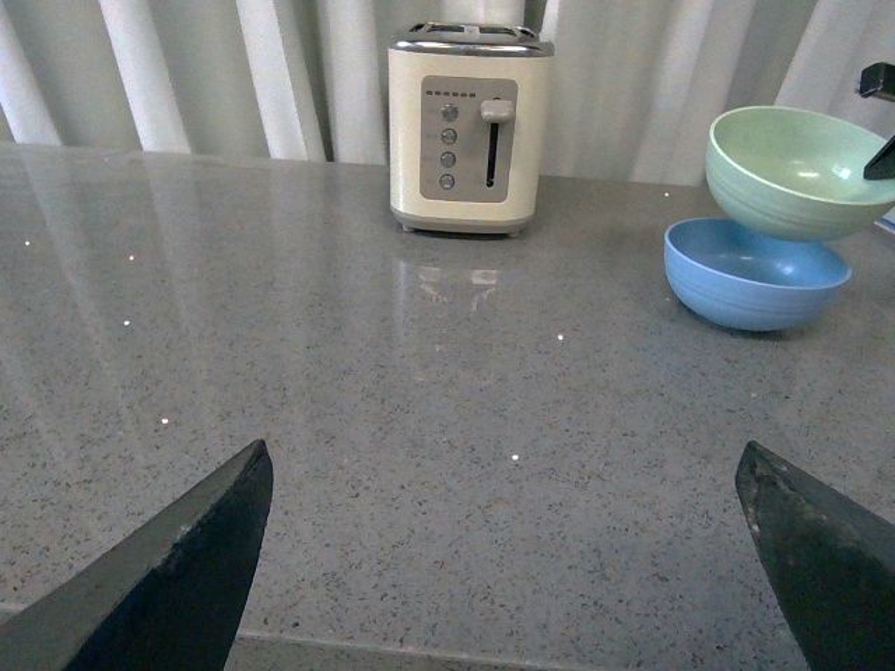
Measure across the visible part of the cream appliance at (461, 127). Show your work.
Real size ≈ 14.3 cm
Edges: (390, 123), (543, 132)
Apparent size = sqrt((543 - 390)^2 + (132 - 123)^2) = 153 px
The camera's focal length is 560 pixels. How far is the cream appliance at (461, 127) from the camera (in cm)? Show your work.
Depth = focal length * real size / apparent size = 560 * 14.3 / 153 = 52.3 cm
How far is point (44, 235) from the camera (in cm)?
55.5
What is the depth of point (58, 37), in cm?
75.0
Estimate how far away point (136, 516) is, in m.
0.266
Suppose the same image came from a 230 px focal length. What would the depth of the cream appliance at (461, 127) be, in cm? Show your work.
Depth = focal length * real size / apparent size = 230 * 14.3 / 153 = 21.5 cm
